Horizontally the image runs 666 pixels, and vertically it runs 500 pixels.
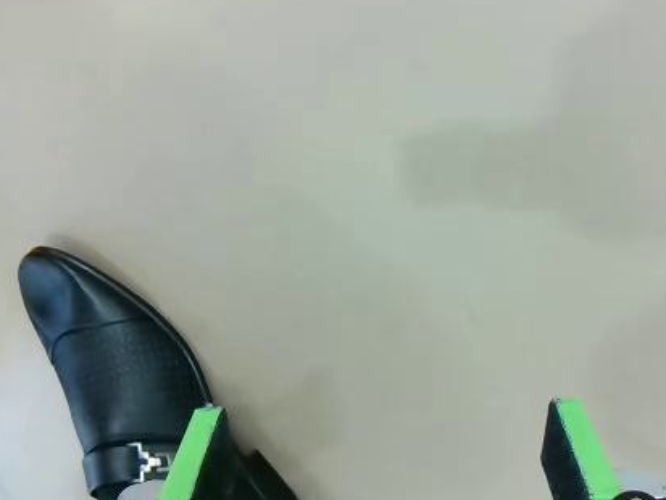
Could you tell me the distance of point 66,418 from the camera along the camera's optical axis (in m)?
0.453

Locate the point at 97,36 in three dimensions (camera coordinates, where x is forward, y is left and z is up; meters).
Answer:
(0.322, 0.146, 0.129)

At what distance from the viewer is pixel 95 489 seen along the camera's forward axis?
1.064 ft

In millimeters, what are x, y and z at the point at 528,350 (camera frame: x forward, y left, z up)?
(302, -105, -55)

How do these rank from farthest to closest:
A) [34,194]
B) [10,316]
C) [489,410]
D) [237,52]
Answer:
1. [10,316]
2. [34,194]
3. [489,410]
4. [237,52]

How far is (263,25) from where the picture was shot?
28.9 centimetres

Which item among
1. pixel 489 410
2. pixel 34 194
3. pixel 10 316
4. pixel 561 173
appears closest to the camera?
pixel 561 173

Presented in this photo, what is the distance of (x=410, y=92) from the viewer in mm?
277

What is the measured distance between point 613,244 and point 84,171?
31.9 cm

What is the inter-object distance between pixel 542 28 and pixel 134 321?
0.288 meters

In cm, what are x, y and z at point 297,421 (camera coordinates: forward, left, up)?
(36.9, 2.4, -11.1)

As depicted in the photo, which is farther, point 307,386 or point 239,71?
point 307,386

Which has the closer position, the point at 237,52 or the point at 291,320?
the point at 237,52

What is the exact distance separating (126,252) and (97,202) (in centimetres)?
3.8

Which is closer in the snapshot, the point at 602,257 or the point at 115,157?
the point at 602,257

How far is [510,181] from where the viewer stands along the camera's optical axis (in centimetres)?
27.6

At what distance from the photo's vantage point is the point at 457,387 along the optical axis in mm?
323

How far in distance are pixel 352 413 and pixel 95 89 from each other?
256 millimetres

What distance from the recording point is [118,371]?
343mm

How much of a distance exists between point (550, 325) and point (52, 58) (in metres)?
0.344

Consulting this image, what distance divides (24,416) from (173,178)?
0.308 m

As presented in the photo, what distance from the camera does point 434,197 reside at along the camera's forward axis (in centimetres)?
29.1

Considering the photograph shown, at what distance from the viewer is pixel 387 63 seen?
10.86 inches
